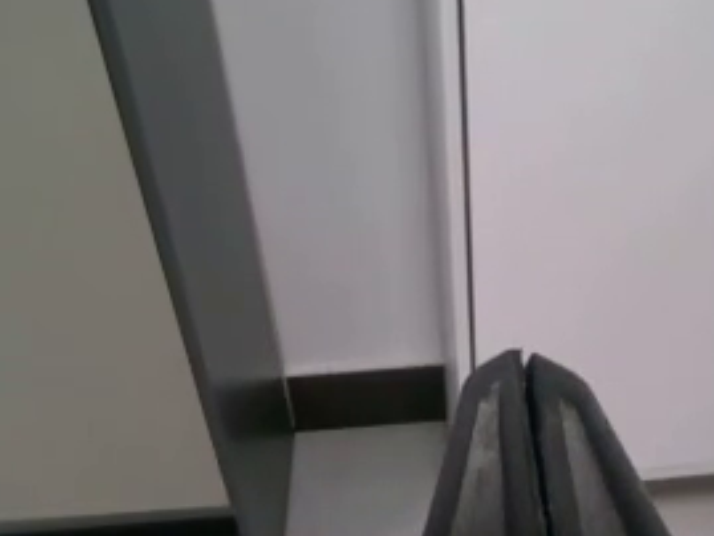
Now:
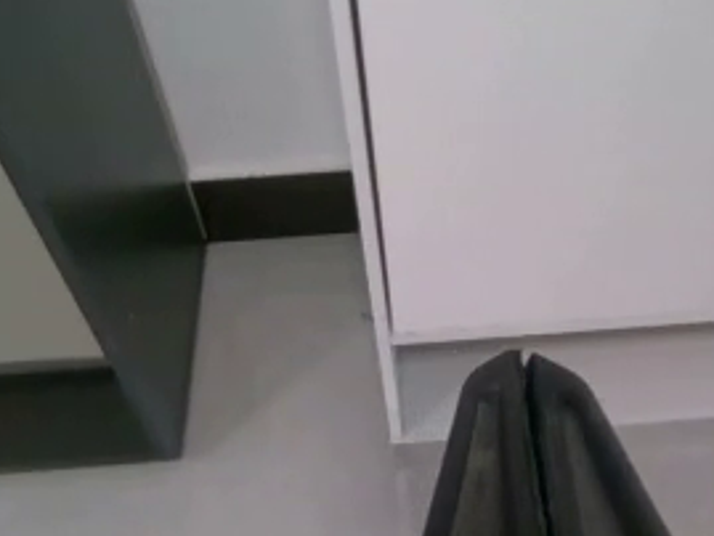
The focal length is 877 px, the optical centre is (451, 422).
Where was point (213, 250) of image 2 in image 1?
[301, 438]
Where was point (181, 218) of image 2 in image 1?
[277, 409]
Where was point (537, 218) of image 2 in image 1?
[603, 378]
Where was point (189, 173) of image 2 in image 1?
[286, 370]
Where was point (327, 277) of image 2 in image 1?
[404, 457]
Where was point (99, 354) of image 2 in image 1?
[225, 502]
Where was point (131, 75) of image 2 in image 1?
[255, 285]
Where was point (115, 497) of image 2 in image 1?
out of view
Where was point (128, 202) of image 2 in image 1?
[250, 383]
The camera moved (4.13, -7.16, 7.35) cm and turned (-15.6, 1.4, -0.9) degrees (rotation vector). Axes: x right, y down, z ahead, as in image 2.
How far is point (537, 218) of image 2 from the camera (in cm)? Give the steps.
Match in image 1: (603, 378)
Lens distortion: small
Corrected for the turn = (603, 378) rotated by (15.6, -1.4, 0.9) degrees = (591, 132)
Disparity in y = 132 − 218 = -86 px
Pixels from centre = 132 − 422 = -290 px
Depth = (focal length × move down − pixels from centre × move ahead) ÷ disparity = (877 × (-7.16) − (-290) × 7.35) ÷ (-86) = (-6279.32 − (-2131.5)) ÷ (-86) = -4147.82 ÷ (-86) = 48.2 cm
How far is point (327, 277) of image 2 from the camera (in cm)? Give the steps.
Match in image 1: (404, 457)
Lens distortion: small
Corrected for the turn = (404, 457) rotated by (15.6, -1.4, 0.9) degrees = (382, 213)
Disparity in y = 213 − 277 = -64 px
Pixels from centre = 213 − 422 = -209 px
Depth = (focal length × move down − pixels from centre × move ahead) ÷ disparity = (877 × (-7.16) − (-209) × 7.35) ÷ (-64) = (-6279.32 − (-1536.15)) ÷ (-64) = -4743.17 ÷ (-64) = 74.1 cm
